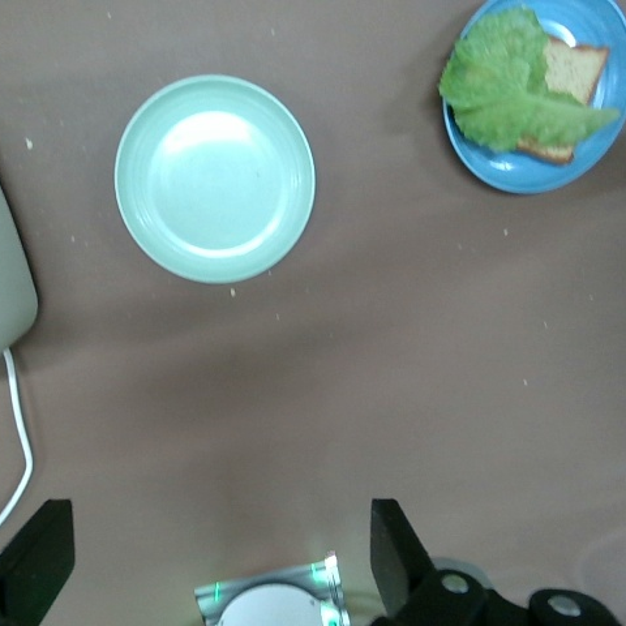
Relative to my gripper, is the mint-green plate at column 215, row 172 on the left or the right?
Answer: left
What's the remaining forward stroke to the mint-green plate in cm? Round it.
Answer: about 37 cm
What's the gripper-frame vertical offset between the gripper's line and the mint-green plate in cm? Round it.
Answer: 18 cm up
